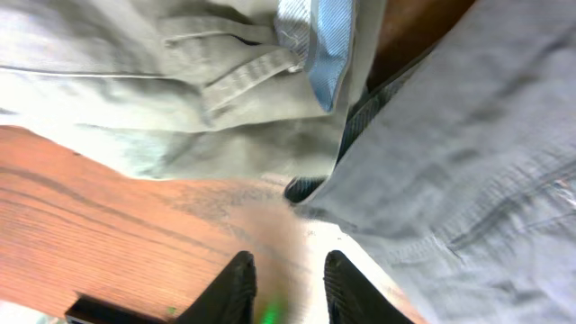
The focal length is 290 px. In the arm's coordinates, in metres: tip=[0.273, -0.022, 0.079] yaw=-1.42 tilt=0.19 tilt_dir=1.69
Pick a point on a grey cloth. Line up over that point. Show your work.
Grey cloth: pixel (446, 192)
Going straight down, the gripper lands at: (312, 175)
Gap right in the image ≈ 0.077 m
Gap up in the image ≈ -0.019 m
Image right, in the arm's axes = (cos(yaw), sin(yaw)) = (cos(-1.42), sin(-1.42)) = (0.150, -0.989)
Image up, in the arm's axes = (-sin(yaw), cos(yaw)) = (0.989, 0.150)
Move = gap right × image right + gap up × image up = 0.077 × (0.150, -0.989) + (-0.019) × (0.989, 0.150) = (-0.007, -0.079) m
Target = tip + move = (0.273, -0.022) + (-0.007, -0.079) = (0.266, -0.101) m
Distance to move = √((-0.007)² + (-0.079)²) = 0.079 m
Lined up before moving (within 0.02 m)? 0.079 ≥ 0.02, so no
